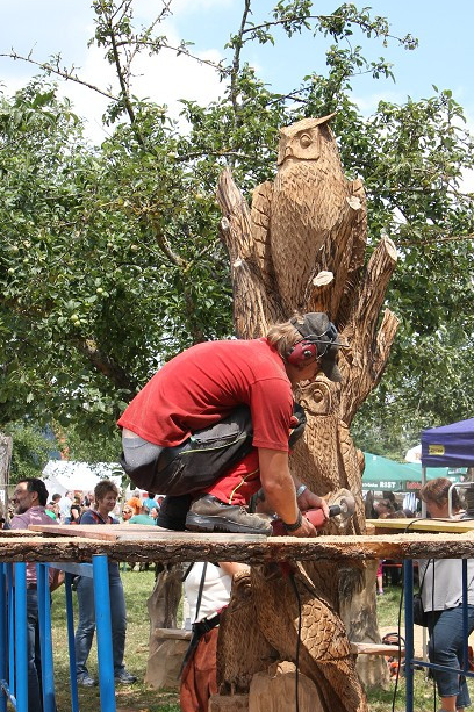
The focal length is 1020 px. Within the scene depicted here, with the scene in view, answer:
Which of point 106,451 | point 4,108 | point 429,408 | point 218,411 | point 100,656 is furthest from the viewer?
point 106,451

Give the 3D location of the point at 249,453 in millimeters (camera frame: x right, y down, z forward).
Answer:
(54, 433, 4494)

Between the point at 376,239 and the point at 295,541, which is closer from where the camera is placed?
the point at 295,541

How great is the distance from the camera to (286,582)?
5.01 m

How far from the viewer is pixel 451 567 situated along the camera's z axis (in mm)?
7807

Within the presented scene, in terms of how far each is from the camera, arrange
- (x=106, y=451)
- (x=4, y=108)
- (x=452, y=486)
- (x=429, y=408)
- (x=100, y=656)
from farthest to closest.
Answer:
(x=106, y=451) → (x=429, y=408) → (x=4, y=108) → (x=452, y=486) → (x=100, y=656)

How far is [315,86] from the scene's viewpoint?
9.63 metres

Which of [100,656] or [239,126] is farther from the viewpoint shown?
[239,126]

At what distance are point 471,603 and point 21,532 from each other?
13.9 feet

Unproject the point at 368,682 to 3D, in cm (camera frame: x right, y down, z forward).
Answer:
(127, 314, 956)

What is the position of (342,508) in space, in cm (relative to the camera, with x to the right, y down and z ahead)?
(52, 76, 502)

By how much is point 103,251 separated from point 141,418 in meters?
4.45

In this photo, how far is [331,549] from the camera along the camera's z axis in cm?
388

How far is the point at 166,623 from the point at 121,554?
7256 millimetres

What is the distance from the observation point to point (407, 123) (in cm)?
951

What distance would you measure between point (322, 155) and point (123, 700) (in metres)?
5.49

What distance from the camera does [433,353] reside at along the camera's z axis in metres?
10.5

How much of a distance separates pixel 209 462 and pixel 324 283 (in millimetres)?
2129

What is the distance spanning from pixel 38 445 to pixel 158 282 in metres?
33.4

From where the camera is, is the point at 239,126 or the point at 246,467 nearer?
the point at 246,467

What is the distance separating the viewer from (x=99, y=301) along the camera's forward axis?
8484 mm

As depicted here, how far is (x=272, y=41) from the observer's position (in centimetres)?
1007

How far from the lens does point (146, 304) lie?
8.57 metres
